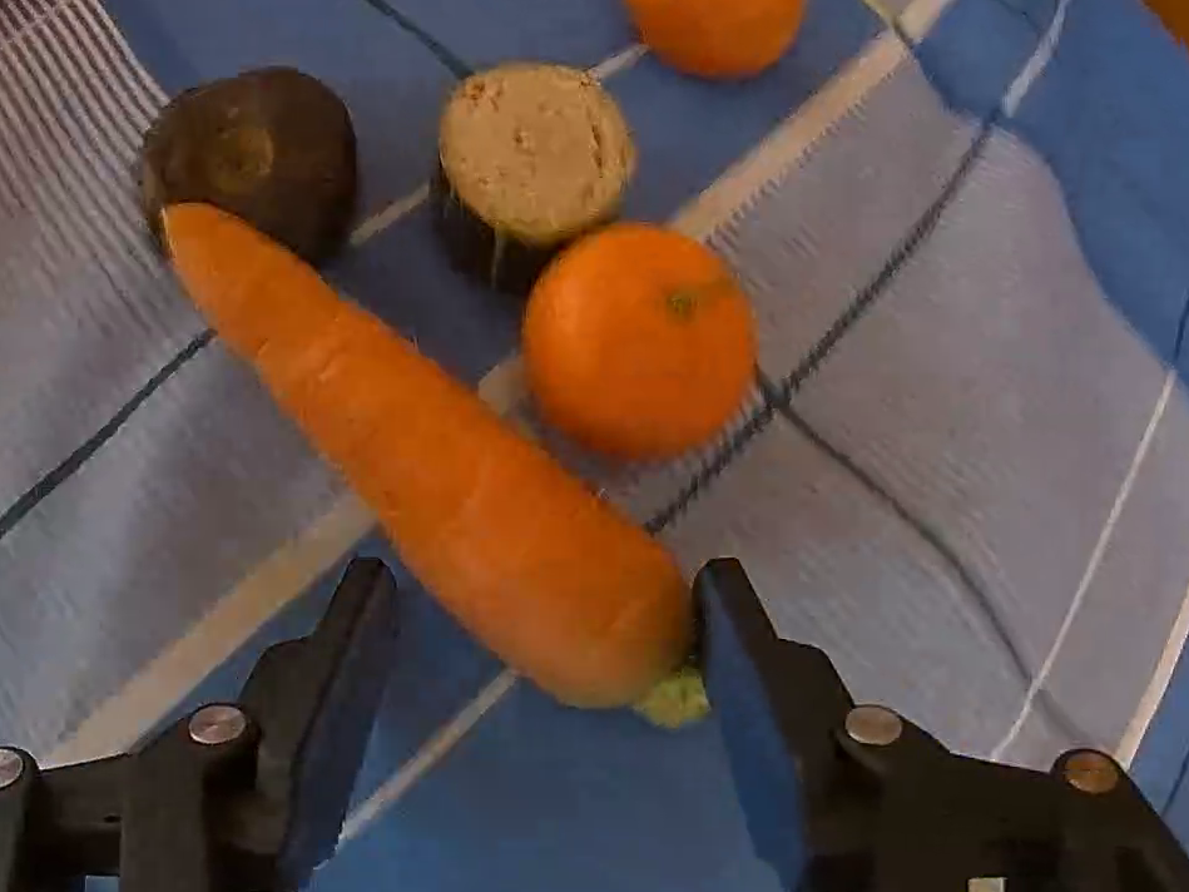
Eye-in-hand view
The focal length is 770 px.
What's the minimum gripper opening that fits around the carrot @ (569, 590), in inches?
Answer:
0.8
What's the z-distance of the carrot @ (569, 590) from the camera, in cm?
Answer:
9.6
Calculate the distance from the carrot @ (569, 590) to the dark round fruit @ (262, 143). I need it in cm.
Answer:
8.4
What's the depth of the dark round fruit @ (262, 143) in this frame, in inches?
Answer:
4.6
